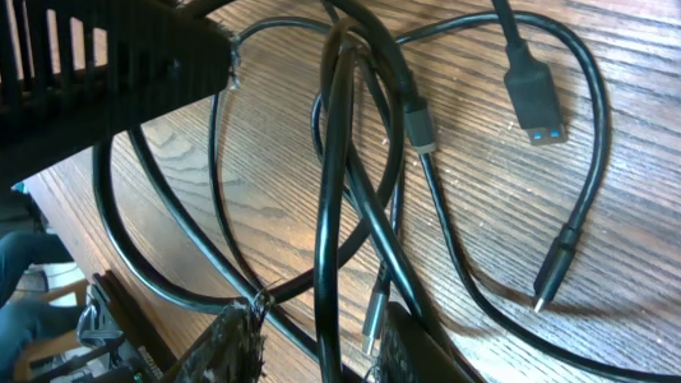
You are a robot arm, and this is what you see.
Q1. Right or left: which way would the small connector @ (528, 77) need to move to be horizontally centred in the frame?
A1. left

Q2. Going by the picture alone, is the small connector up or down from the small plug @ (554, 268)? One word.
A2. up

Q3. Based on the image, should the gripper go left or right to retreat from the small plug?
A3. left

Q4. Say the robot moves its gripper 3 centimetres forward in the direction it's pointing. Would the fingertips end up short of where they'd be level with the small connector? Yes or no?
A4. Yes

